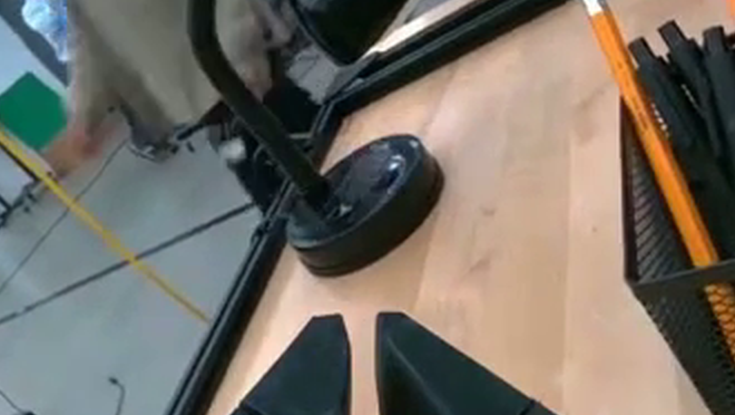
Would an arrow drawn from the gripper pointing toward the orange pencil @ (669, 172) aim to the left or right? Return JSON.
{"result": "right"}
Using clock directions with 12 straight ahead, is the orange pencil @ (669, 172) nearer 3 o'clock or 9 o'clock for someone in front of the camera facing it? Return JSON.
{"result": "9 o'clock"}
